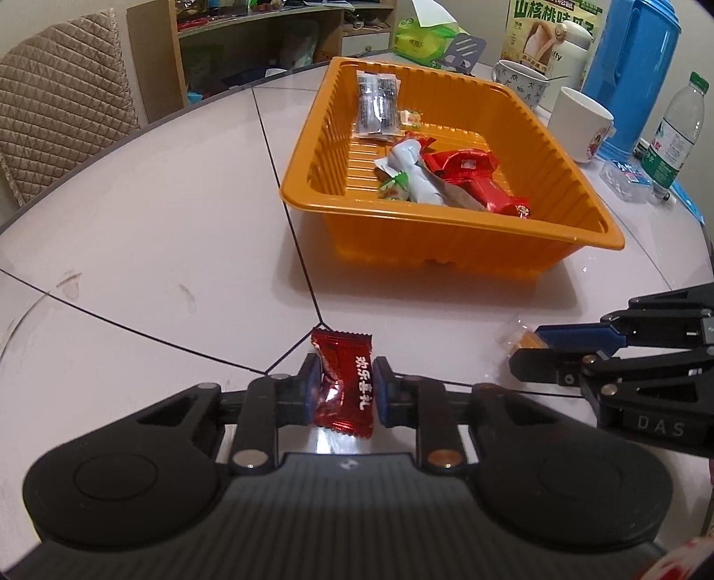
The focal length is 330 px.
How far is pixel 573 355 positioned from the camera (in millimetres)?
128

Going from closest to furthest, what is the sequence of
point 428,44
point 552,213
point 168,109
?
point 552,213 < point 428,44 < point 168,109

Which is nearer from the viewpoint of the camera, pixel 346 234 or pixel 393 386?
pixel 393 386

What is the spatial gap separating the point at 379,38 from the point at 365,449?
1.366 meters

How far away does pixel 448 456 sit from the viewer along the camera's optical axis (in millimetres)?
62

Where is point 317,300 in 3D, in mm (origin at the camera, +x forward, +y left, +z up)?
(202, 19, -11)

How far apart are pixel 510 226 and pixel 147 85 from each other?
1.149 meters

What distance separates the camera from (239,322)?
0.618ft

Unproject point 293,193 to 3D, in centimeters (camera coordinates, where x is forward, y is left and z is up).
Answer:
(15.7, 2.7, 4.3)

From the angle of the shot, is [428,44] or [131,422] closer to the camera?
[131,422]

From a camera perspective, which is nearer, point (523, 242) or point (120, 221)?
point (523, 242)

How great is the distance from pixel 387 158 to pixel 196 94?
845 millimetres

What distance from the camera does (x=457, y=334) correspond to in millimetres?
194

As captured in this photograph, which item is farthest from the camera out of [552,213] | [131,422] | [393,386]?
[552,213]

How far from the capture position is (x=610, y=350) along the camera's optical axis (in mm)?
135

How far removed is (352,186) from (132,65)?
3.644 ft

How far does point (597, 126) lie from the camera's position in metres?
0.296

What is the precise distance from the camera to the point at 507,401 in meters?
0.086

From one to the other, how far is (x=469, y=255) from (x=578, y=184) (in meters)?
0.110

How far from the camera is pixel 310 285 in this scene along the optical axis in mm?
208

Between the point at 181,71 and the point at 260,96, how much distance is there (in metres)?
0.465

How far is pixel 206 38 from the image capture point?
0.900 metres

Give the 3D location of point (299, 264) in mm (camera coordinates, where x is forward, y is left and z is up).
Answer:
(217, 33, 12)
